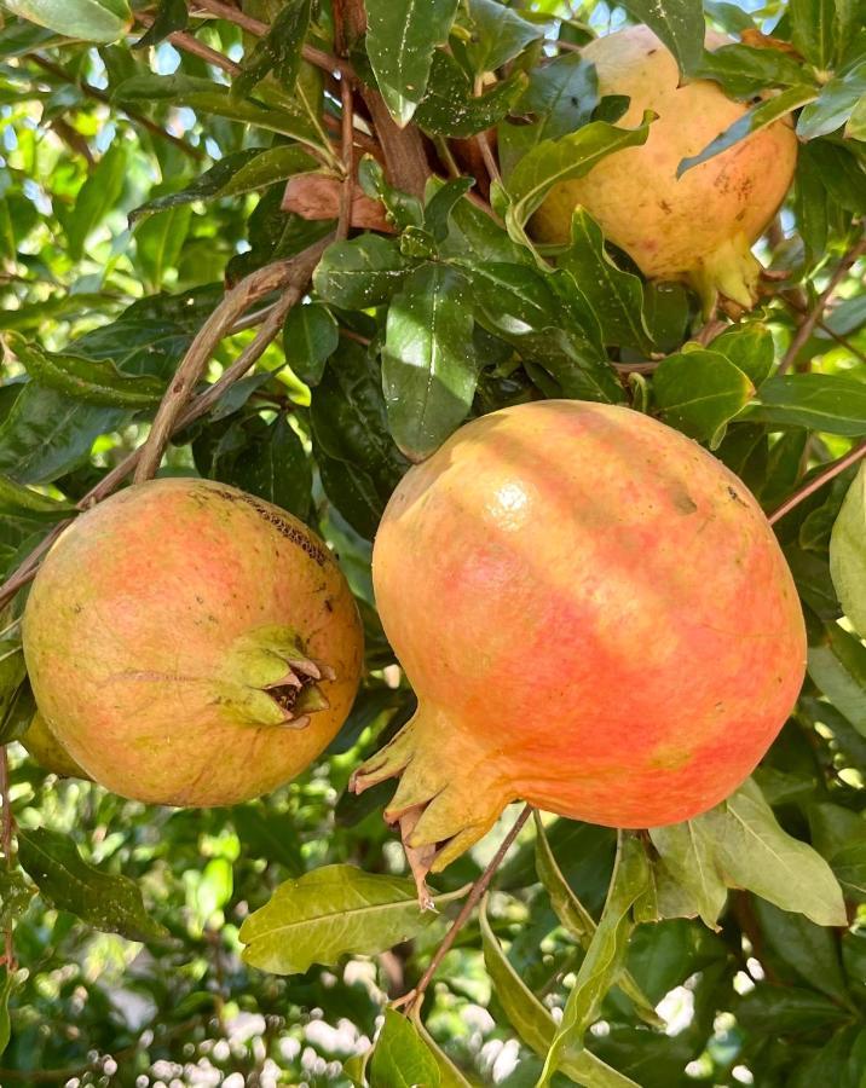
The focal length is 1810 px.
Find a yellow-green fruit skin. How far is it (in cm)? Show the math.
Position in the image: (188, 643)
Edge pixels: (33, 590), (352, 696)
Apparent size = √((352 - 33)² + (696 - 590)²) = 336 px
Actual size ≈ 7.7 cm
Distance = focal length · actual size / apparent size = 1810 · 7.7 / 336 = 41.5 cm
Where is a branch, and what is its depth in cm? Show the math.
Position in the image: (214, 336)
Edge pixels: (134, 479), (323, 239)
Apparent size = √((323 - 134)² + (479 - 239)²) = 305 px
Actual size ≈ 7.8 cm
Distance = focal length · actual size / apparent size = 1810 · 7.8 / 305 = 46.3 cm
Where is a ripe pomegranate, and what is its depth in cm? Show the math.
Position in the image: (578, 625)
Edge pixels: (440, 868), (680, 437)
Apparent size = √((680 - 440)² + (868 - 437)²) = 493 px
Actual size ≈ 10.4 cm
Distance = focal length · actual size / apparent size = 1810 · 10.4 / 493 = 38.2 cm
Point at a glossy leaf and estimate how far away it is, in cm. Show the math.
Position in the image: (333, 919)
Edge pixels: (241, 938), (459, 892)
Apparent size = √((459 - 241)² + (938 - 892)²) = 223 px
Actual size ≈ 5.8 cm
Distance = focal length · actual size / apparent size = 1810 · 5.8 / 223 = 47.1 cm
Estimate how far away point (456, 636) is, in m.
0.379
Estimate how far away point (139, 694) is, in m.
0.408
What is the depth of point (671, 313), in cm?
51.9
